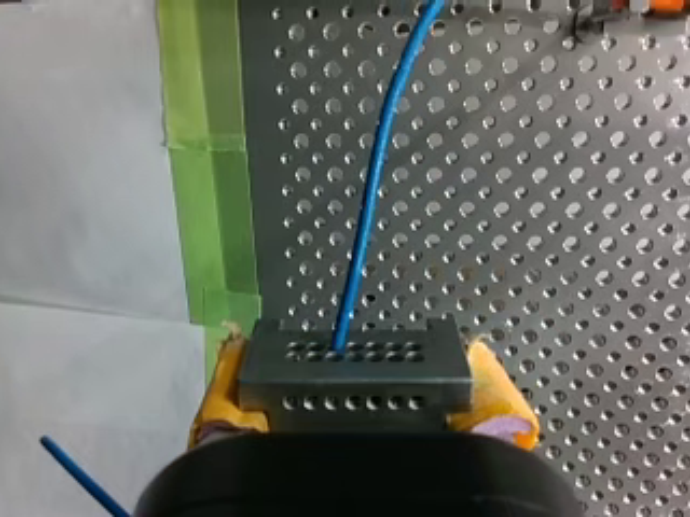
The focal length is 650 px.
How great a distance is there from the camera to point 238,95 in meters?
0.391

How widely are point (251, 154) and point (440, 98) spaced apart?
0.118m

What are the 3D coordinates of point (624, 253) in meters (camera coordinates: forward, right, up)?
(0.379, 0.162, 0.003)

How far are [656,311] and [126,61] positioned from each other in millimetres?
351

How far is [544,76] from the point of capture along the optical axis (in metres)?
0.359

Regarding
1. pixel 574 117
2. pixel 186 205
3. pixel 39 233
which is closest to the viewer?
pixel 574 117

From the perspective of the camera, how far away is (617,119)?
360 mm

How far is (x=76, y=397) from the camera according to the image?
0.482 metres

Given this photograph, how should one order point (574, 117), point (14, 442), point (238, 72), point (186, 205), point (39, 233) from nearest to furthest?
1. point (574, 117)
2. point (238, 72)
3. point (186, 205)
4. point (39, 233)
5. point (14, 442)

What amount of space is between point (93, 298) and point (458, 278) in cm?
25.0

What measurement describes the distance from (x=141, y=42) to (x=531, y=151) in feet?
0.782

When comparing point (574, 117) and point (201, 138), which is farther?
point (201, 138)

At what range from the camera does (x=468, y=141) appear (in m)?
0.377

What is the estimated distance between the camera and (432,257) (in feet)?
1.308

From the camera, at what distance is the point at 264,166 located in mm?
400

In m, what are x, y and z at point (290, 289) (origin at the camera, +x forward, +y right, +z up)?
(0.420, -0.036, -0.020)

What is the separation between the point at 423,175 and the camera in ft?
1.265

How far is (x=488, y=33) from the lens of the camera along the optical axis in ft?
1.175

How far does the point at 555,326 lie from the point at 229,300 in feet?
0.684

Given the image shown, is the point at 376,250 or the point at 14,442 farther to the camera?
the point at 14,442

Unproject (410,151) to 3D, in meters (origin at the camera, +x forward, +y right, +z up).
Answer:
(0.383, 0.039, 0.063)

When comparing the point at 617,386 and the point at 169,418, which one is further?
the point at 169,418

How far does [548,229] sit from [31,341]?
36.8 cm
